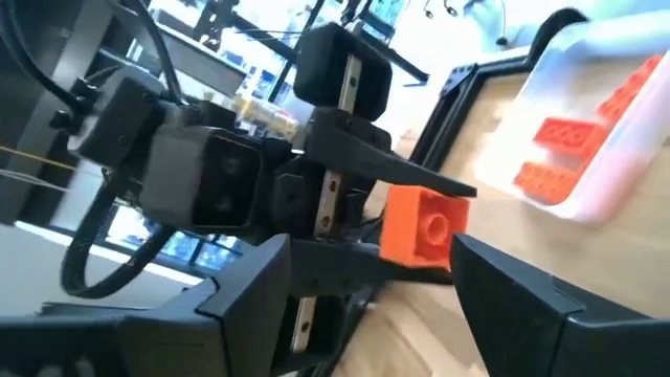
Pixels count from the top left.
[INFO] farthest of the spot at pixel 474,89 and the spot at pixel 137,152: the spot at pixel 474,89
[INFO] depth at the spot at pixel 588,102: 38.2 cm
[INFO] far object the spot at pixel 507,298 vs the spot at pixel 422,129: the spot at pixel 422,129
